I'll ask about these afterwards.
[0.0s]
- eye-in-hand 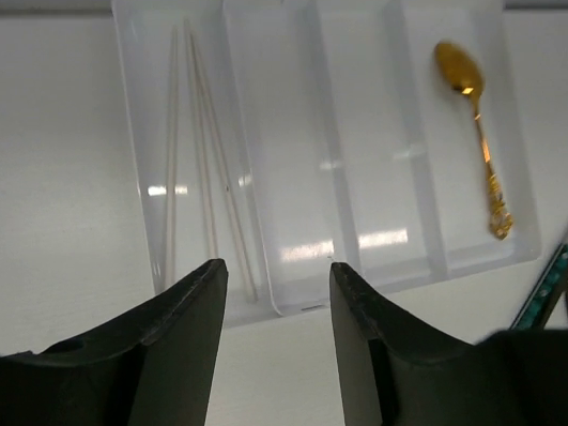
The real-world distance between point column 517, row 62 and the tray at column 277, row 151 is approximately 277 millimetres.
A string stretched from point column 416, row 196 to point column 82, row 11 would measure 328 millimetres.
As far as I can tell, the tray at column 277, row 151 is 365 millimetres from the camera.
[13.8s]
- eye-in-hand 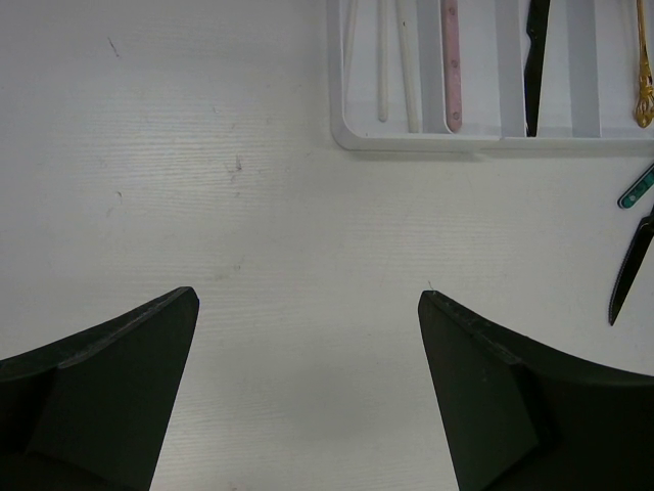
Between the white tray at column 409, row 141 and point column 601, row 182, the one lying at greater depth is point column 601, row 182.
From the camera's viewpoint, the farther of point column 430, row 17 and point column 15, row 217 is point column 430, row 17.
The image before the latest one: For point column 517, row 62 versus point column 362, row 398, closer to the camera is point column 362, row 398.
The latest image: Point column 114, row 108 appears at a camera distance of 313 millimetres.
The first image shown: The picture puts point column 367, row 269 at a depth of 376 millimetres.
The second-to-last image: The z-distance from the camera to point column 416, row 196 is 390 millimetres.
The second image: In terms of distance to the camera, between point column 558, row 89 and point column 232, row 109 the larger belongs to point column 558, row 89.
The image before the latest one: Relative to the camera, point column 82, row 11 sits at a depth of 344 millimetres.
